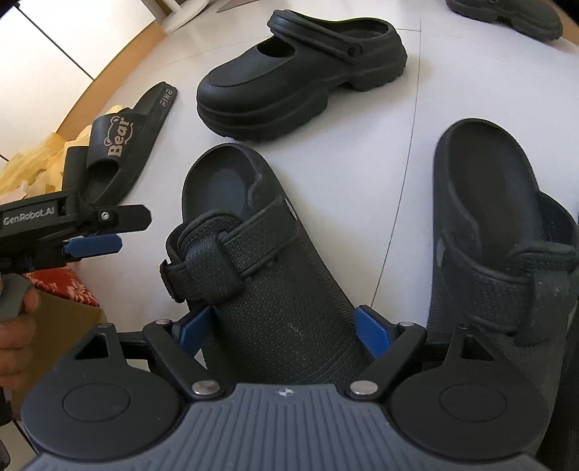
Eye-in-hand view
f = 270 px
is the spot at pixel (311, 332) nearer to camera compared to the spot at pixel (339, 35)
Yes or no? Yes.
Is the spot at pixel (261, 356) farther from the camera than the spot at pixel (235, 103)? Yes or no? No.
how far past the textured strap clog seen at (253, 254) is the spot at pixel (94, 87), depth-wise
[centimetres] 45 centimeters behind.
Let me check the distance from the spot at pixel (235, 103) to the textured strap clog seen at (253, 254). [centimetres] Just about 19 centimeters.
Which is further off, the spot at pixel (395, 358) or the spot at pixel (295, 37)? Farther: the spot at pixel (295, 37)
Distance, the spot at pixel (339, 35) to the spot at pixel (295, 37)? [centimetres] It comes to 4 centimeters.
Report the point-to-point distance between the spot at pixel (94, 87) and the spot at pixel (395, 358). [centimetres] Straight line: 97 centimeters.
